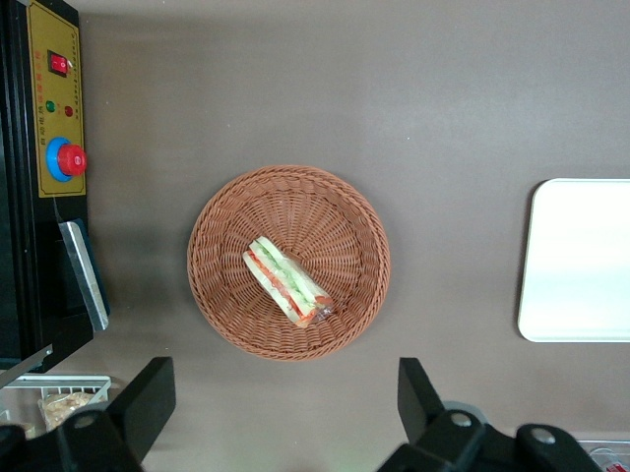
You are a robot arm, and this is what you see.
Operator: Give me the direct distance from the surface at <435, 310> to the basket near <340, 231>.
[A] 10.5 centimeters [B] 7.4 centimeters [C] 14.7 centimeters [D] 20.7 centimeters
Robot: D
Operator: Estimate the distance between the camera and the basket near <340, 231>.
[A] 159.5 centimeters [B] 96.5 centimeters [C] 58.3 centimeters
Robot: C
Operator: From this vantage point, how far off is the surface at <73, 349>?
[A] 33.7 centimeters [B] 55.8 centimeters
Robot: B
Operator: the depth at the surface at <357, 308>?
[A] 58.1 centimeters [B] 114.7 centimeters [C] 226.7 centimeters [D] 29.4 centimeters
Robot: A
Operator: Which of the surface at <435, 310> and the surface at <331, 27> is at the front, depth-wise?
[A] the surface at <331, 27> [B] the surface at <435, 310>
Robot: A
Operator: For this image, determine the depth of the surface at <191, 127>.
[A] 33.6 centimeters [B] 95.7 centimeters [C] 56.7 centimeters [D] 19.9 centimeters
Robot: C
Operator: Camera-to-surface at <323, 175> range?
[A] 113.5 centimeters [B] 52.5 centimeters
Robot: B
